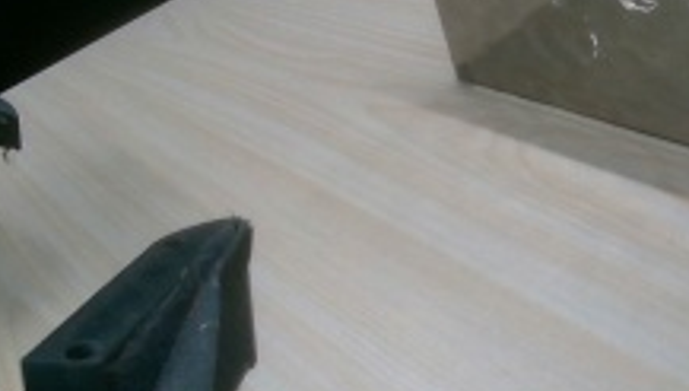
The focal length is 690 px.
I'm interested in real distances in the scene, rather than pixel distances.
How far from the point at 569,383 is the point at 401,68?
0.21 meters

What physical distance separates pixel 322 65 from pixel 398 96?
69 millimetres

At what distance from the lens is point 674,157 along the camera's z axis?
25.0 centimetres

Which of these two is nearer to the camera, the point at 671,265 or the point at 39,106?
the point at 671,265

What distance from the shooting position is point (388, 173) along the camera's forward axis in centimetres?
30.3

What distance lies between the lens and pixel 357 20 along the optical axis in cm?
42.9

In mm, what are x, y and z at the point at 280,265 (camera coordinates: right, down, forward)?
(-24, 28, 281)

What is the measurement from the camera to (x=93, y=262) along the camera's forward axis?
325 millimetres

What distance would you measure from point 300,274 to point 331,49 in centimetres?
17.9

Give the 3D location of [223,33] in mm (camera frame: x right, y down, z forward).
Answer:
(-78, -108, 478)

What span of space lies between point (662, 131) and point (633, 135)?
0.051 ft

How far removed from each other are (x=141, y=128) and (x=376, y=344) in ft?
0.77

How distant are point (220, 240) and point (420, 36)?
31.7cm

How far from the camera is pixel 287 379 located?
0.24 meters

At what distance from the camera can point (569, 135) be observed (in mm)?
281

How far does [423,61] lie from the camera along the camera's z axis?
36.5 centimetres

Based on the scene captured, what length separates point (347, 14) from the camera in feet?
1.45

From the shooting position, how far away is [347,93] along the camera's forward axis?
0.37 metres

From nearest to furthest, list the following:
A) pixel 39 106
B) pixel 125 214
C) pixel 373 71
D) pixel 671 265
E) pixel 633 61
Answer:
pixel 671 265
pixel 633 61
pixel 125 214
pixel 373 71
pixel 39 106

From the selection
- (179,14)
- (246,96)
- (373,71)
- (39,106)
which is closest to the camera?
(373,71)

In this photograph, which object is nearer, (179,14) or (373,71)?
(373,71)

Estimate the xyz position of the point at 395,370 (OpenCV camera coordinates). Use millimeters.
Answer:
(17, 57, 223)

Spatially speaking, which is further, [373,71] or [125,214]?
[373,71]
